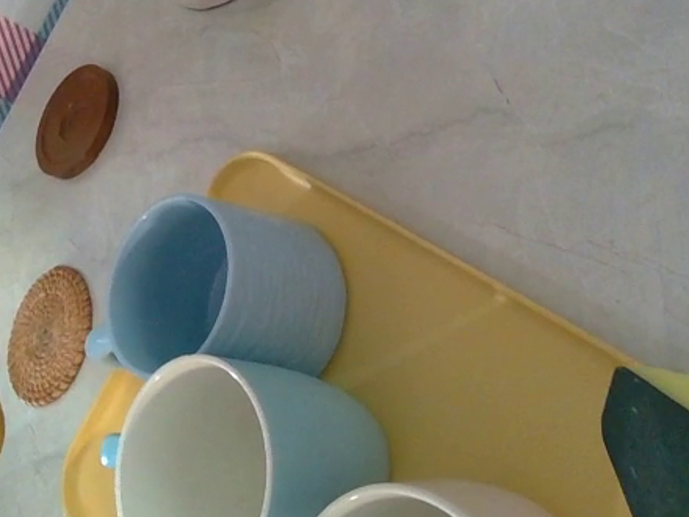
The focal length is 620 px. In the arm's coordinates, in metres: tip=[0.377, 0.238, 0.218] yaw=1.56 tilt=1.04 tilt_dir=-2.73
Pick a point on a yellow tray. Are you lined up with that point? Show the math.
Yellow tray: pixel (483, 386)
Going straight down, the gripper lands at: (592, 438)
Offset right in the picture ≈ -0.041 m
Offset up in the picture ≈ 0.023 m
Picture right, in the arm's axes = (cos(yaw), sin(yaw)) = (cos(1.56), sin(1.56)) = (0.011, 1.000)
Picture up, in the arm's axes = (-sin(yaw), cos(yaw)) = (-1.000, 0.011)
Move = offset right · picture right + offset up · picture up = -0.041 · (0.011, 1.000) + 0.023 · (-1.000, 0.011) = (-0.023, -0.041) m
New position = tip + move = (0.377, 0.238) + (-0.023, -0.041) = (0.354, 0.197) m
Length of the move = √((-0.023)² + (-0.041)²) = 0.047 m
Lined up (within 0.02 m)? 0.047 ≥ 0.02, so no
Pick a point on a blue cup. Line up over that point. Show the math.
Blue cup: pixel (277, 304)
Going straight down, the gripper lands at: (592, 438)
Offset right in the picture ≈ -0.115 m
Offset up in the picture ≈ 0.059 m
Picture right, in the arm's axes = (cos(yaw), sin(yaw)) = (cos(1.56), sin(1.56)) = (0.011, 1.000)
Picture up, in the arm's axes = (-sin(yaw), cos(yaw)) = (-1.000, 0.011)
Move = offset right · picture right + offset up · picture up = -0.115 · (0.011, 1.000) + 0.059 · (-1.000, 0.011) = (-0.060, -0.114) m
New position = tip + move = (0.377, 0.238) + (-0.060, -0.114) = (0.317, 0.124) m
Length of the move = √((-0.060)² + (-0.114)²) = 0.129 m
Lined up already (within 0.02 m)? 0.129 ≥ 0.02, so no
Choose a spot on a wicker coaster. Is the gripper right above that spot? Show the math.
Wicker coaster: pixel (52, 325)
Going straight down, the gripper lands at: (592, 438)
Offset right in the picture ≈ -0.384 m
Offset up in the picture ≈ 0.092 m
Picture right, in the arm's axes = (cos(yaw), sin(yaw)) = (cos(1.56), sin(1.56)) = (0.011, 1.000)
Picture up, in the arm's axes = (-sin(yaw), cos(yaw)) = (-1.000, 0.011)
Move = offset right · picture right + offset up · picture up = -0.384 · (0.011, 1.000) + 0.092 · (-1.000, 0.011) = (-0.096, -0.383) m
New position = tip + move = (0.377, 0.238) + (-0.096, -0.383) = (0.281, -0.145) m
Length of the move = √((-0.096)² + (-0.383)²) = 0.395 m
Lined up (within 0.02 m)? 0.395 ≥ 0.02, so no
